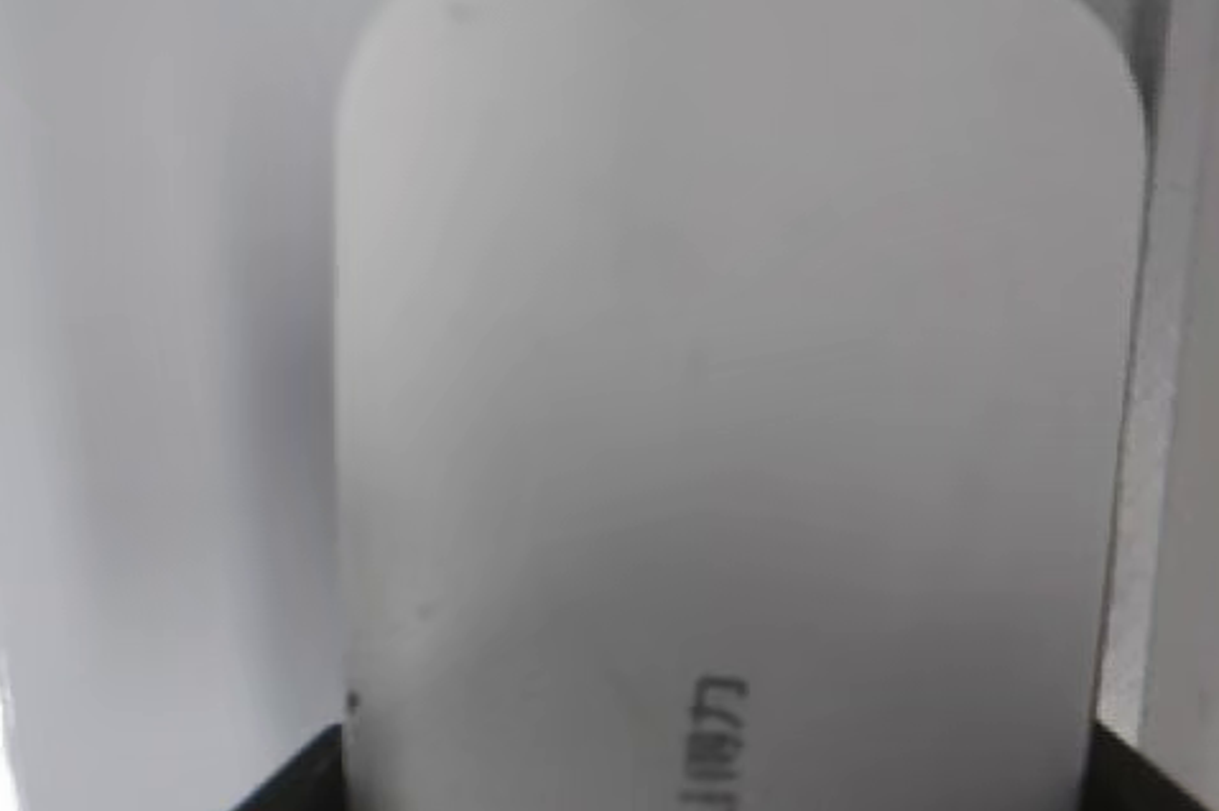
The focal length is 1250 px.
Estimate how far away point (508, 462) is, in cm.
9.8
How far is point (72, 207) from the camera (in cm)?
12.7
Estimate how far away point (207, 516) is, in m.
0.135
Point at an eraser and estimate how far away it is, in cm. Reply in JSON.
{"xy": [735, 559], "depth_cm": 9.8}
